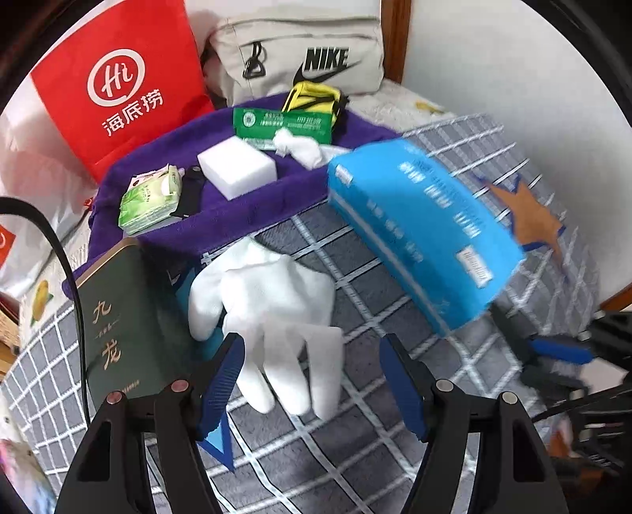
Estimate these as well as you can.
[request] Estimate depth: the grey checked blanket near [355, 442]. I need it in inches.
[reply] 5.2 inches.
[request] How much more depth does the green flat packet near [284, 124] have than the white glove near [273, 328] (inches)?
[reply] 3.9 inches.
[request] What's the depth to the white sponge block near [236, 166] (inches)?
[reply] 8.1 inches.
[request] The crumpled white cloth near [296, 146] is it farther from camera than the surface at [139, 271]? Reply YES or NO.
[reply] YES.
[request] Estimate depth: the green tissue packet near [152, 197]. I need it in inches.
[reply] 7.8 inches.
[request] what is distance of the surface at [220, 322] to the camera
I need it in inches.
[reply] 6.7 inches.
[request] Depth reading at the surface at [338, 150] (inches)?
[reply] 8.1 inches.
